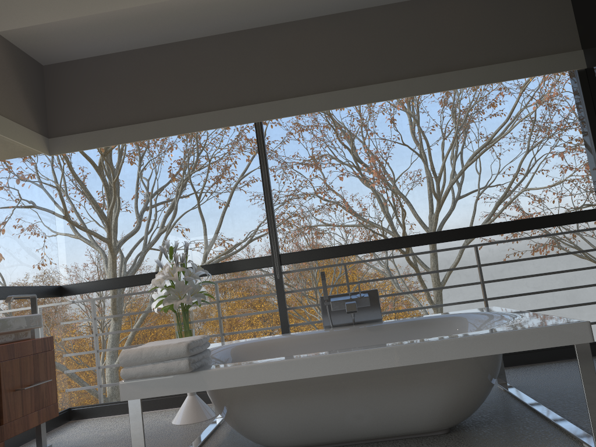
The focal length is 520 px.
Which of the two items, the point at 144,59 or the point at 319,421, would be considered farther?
the point at 144,59

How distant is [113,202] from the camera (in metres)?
15.0

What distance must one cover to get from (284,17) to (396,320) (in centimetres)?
261

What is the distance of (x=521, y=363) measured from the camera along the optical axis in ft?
12.7

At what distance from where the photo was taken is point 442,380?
2308mm

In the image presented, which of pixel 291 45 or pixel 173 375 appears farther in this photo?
pixel 291 45

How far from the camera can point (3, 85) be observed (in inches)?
153

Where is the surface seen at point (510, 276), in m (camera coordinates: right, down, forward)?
(2.32, 0.63, 5.62)

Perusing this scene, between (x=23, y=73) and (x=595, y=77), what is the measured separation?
14.8 ft

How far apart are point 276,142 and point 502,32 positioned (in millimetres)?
3025

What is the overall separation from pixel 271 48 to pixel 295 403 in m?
3.00

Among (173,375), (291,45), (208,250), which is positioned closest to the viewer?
(173,375)

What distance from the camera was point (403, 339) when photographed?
3.19m

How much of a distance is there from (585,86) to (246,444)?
3618 millimetres

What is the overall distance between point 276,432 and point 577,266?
4590 millimetres

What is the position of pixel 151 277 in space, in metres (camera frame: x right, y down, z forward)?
(-1.20, 0.48, 4.20)

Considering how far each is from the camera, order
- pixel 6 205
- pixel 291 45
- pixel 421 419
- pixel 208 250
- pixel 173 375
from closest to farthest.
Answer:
pixel 173 375 → pixel 421 419 → pixel 291 45 → pixel 6 205 → pixel 208 250

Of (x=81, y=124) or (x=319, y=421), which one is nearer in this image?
(x=319, y=421)

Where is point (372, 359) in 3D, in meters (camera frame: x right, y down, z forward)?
(0.30, 0.58, 2.11)

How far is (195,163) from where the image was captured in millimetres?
18125

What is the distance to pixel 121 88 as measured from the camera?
4399mm

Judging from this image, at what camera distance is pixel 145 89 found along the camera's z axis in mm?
4379

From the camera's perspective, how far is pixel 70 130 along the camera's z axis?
14.4 feet
